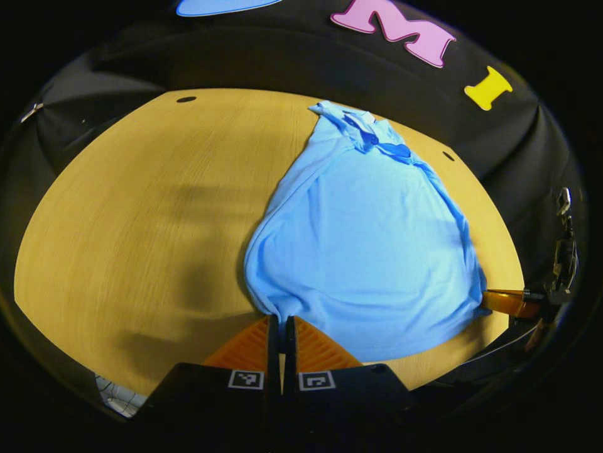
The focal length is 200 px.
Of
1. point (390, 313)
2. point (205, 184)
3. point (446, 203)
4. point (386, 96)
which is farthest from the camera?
point (386, 96)

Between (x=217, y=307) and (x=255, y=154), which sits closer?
(x=217, y=307)

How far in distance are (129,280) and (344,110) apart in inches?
24.51

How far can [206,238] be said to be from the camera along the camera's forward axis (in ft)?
0.565

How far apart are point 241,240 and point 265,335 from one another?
0.333 feet

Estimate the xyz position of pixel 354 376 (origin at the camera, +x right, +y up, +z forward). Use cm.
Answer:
(2.5, -7.2, 6.1)

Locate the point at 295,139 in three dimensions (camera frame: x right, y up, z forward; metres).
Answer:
(-0.007, 0.163, 0.307)

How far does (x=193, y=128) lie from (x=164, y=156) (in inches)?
4.08

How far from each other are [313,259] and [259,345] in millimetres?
101

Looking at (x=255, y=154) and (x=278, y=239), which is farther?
(x=255, y=154)

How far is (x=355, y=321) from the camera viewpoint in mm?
153

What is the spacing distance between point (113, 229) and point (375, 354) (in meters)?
0.301

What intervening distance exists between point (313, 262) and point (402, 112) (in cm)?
67.5

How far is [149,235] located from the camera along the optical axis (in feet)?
0.516

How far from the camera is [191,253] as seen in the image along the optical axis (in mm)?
160

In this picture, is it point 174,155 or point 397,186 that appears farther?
point 397,186

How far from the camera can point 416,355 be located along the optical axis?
5.43 inches

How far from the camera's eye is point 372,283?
0.584 feet

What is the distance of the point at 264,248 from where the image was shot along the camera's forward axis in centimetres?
17.4

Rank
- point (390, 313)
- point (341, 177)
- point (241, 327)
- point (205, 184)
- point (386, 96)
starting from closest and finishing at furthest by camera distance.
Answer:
1. point (241, 327)
2. point (390, 313)
3. point (205, 184)
4. point (341, 177)
5. point (386, 96)

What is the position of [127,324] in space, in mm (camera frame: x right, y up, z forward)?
(-147, -96, 103)

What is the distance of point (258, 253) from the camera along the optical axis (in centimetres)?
16.9

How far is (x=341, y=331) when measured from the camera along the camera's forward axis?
0.146 meters
